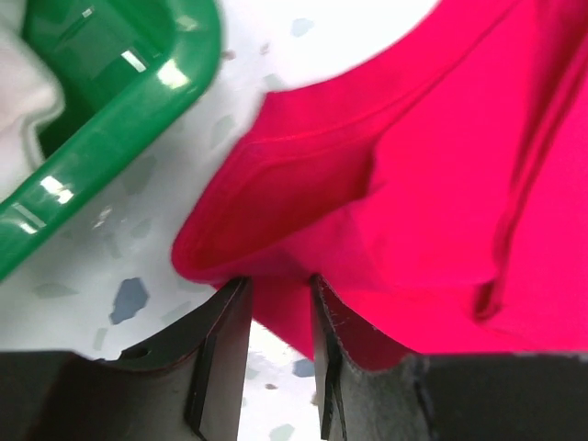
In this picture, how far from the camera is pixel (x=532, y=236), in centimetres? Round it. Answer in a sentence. The range from the camera to pixel (x=532, y=236) is 18 centimetres.
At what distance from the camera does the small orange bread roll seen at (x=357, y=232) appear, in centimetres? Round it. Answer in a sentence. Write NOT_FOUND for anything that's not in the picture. NOT_FOUND
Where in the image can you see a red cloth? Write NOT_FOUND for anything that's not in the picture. (x=441, y=184)
